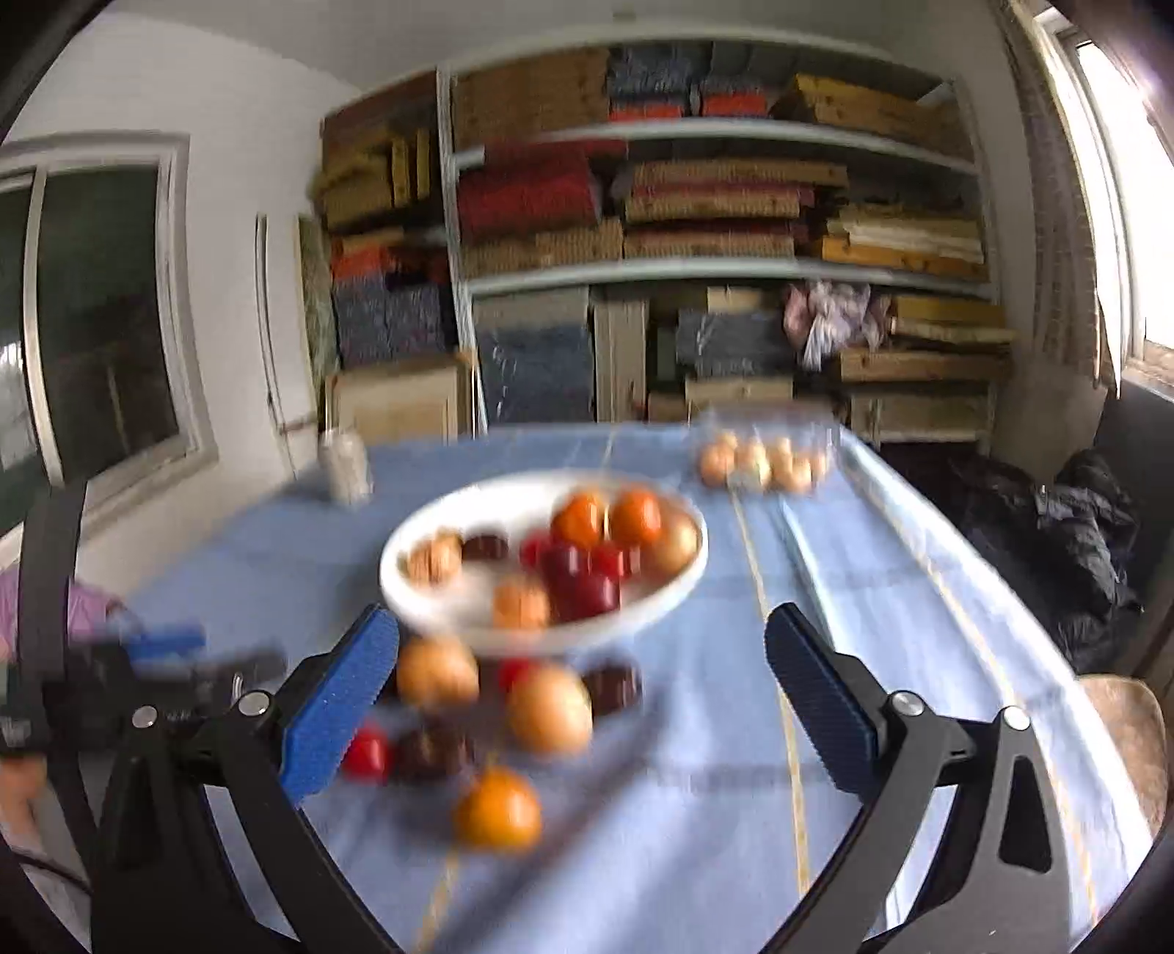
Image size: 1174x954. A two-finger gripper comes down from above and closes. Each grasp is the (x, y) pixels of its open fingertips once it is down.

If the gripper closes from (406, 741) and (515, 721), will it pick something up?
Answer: No

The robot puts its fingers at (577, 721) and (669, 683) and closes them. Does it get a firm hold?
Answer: No

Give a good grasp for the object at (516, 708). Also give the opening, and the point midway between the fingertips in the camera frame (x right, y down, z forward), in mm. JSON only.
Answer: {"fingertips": [[494, 738], [609, 714]], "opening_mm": 63, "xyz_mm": [-15, 129, 214]}

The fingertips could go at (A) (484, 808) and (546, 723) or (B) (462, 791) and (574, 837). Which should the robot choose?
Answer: B

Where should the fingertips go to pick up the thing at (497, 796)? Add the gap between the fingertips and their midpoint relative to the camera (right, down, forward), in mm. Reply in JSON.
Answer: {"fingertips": [[444, 851], [560, 801]], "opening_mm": 61, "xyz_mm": [-35, 156, 158]}

